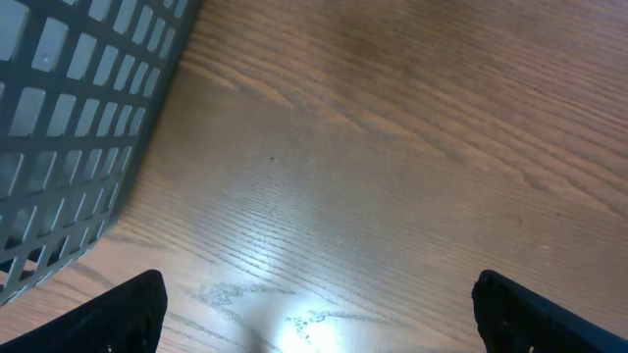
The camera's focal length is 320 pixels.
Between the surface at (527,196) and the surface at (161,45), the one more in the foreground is the surface at (161,45).
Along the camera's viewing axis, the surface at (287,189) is 329 mm out.
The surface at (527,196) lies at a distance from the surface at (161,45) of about 370 mm.
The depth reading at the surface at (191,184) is 333 mm.
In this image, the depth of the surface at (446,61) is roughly 312 mm.
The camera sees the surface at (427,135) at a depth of 319 mm.
